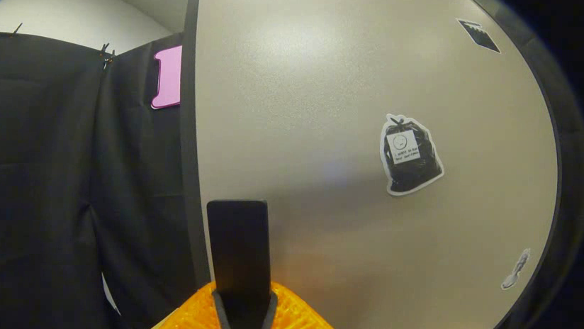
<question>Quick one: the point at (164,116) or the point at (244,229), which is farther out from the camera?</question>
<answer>the point at (164,116)</answer>
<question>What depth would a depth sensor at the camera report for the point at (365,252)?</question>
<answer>13 cm</answer>
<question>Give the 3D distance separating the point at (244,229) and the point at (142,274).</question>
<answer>90 cm</answer>
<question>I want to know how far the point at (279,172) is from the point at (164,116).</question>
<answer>82 cm</answer>
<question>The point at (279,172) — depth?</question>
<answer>14 cm</answer>
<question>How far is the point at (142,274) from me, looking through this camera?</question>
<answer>65 cm</answer>
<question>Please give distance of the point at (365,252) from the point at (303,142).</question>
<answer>9 cm</answer>
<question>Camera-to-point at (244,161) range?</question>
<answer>14 cm</answer>
